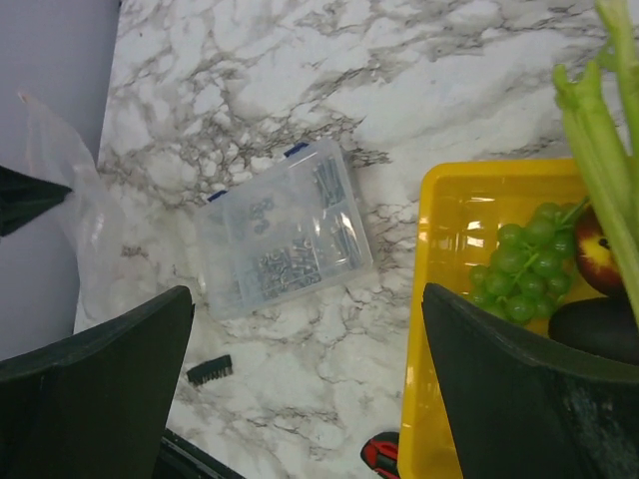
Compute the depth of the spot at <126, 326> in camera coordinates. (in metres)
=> 0.102
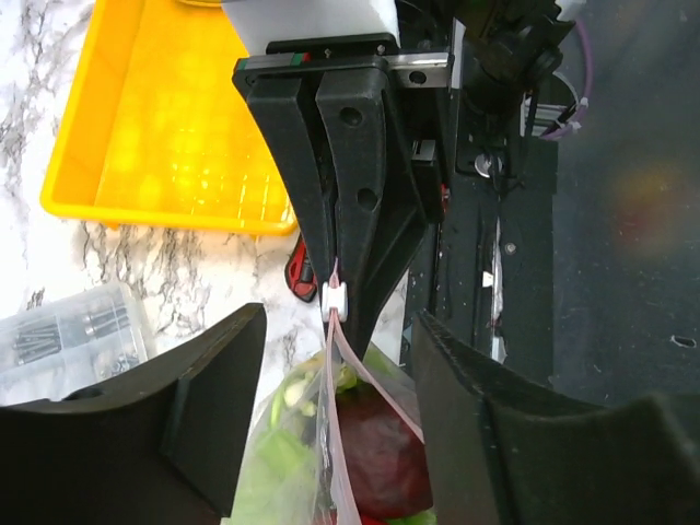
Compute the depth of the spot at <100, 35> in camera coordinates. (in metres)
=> 0.457
